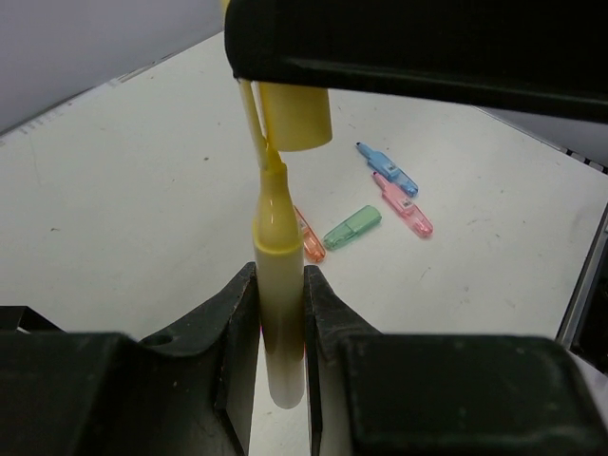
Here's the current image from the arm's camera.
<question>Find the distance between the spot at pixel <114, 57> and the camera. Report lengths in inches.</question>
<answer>Around 23.8 in.</answer>
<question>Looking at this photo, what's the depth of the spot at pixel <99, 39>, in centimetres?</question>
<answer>That's 56.8 cm.</answer>
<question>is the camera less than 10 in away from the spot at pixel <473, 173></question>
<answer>No.</answer>
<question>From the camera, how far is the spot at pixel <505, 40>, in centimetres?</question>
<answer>It's roughly 6.3 cm from the lens.</answer>
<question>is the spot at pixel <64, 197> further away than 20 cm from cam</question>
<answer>Yes.</answer>
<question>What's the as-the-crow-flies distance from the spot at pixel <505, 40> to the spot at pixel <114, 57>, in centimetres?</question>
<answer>It's about 68.5 cm.</answer>
